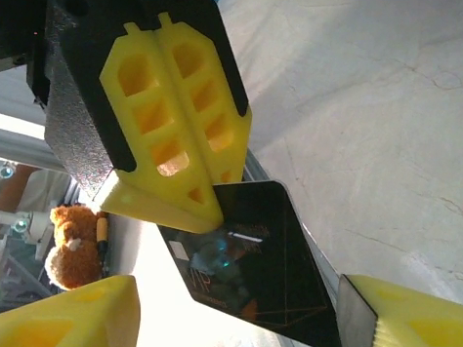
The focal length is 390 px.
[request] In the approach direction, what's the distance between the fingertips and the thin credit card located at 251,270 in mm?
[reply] 21
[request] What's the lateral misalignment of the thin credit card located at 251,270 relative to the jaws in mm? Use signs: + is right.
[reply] 4
